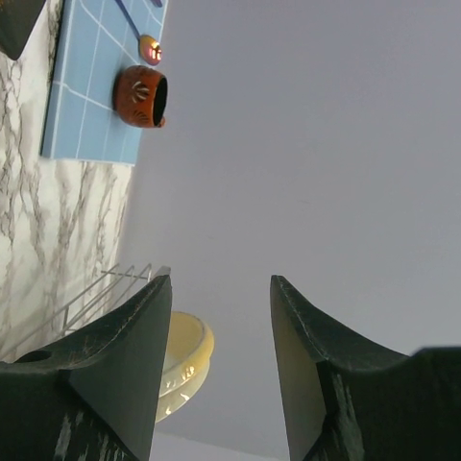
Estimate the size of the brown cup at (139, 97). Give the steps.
Real span ≈ 7.9 cm
Endpoints: (137, 126), (142, 65)
Apparent span = √((142 − 137)² + (126 − 65)²) = 61 px
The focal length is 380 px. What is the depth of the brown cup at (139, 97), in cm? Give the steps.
Depth = focal length × real span / apparent span = 380 × 7.9 / 61 = 49.2 cm
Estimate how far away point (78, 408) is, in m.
0.063
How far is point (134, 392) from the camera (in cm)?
9.6
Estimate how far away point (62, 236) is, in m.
0.459
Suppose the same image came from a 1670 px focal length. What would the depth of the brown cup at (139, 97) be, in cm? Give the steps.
Depth = focal length × real span / apparent span = 1670 × 7.9 / 61 = 216.3 cm
